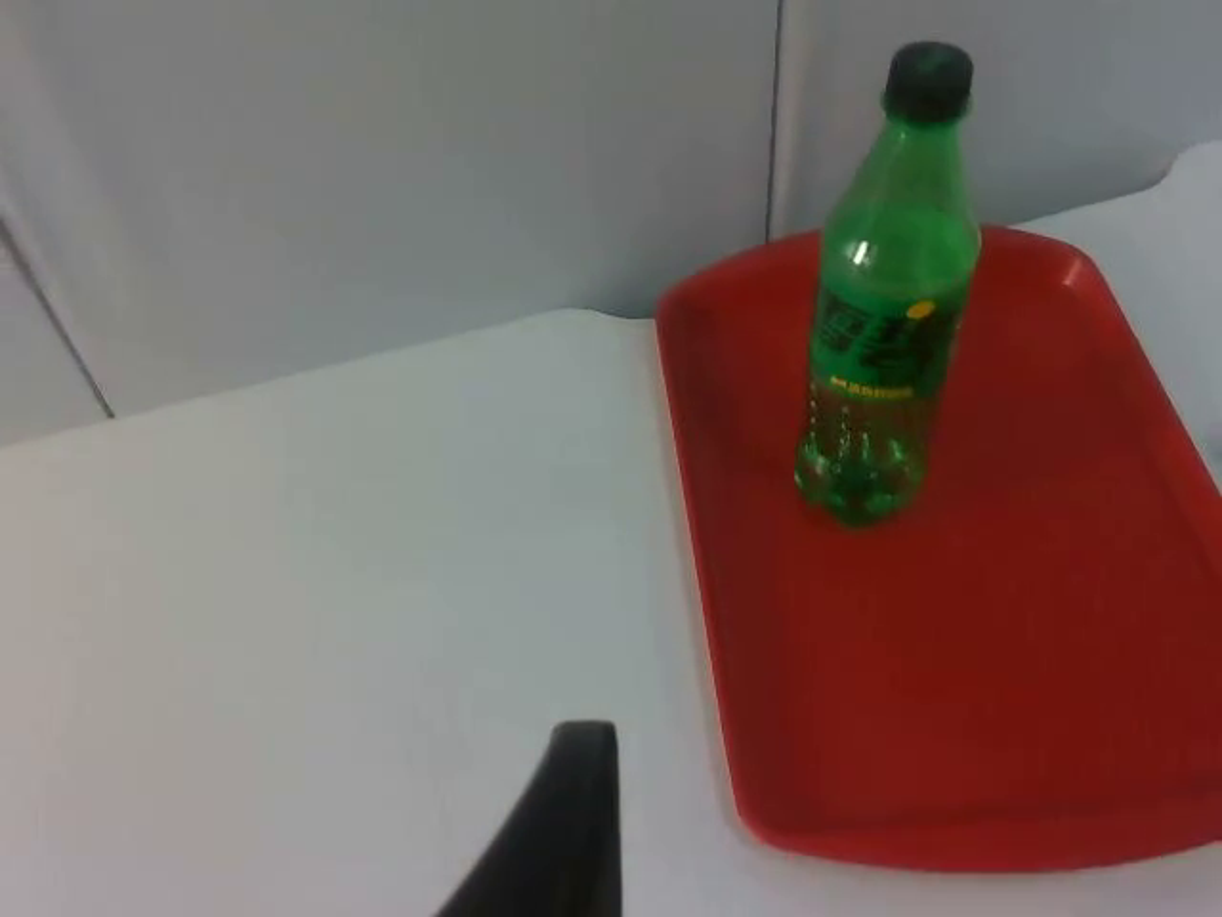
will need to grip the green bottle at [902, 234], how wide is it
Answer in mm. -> 58 mm
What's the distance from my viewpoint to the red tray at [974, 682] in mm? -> 524 mm
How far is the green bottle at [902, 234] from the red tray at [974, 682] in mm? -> 205 mm
